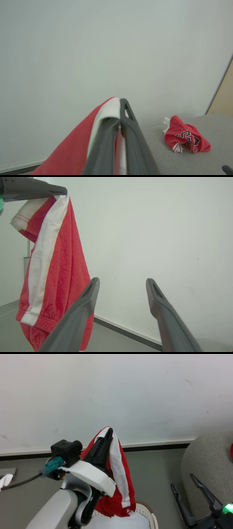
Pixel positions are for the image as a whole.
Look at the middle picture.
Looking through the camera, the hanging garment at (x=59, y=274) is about 7.3 inches away.
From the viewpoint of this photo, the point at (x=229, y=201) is 18.6 inches away.
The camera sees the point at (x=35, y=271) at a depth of 6.6 inches.
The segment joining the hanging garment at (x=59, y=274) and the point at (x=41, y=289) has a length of 1.2 inches.
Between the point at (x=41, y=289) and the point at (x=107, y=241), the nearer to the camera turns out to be the point at (x=41, y=289).
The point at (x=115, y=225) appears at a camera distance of 27.8 inches.
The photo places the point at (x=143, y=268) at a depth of 26.1 inches.
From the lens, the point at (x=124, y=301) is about 29.0 inches away.
